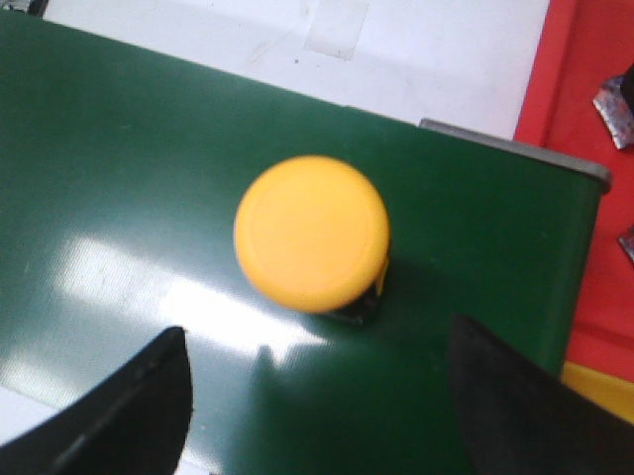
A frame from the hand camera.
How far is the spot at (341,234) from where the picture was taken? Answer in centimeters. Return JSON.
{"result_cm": 11.3}
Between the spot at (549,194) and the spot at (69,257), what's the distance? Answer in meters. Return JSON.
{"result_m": 0.192}
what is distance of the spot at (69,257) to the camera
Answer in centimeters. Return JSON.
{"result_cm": 19.6}
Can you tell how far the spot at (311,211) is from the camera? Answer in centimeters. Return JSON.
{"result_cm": 11.5}
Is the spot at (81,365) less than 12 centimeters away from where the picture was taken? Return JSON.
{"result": false}
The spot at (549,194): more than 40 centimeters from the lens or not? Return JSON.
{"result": false}
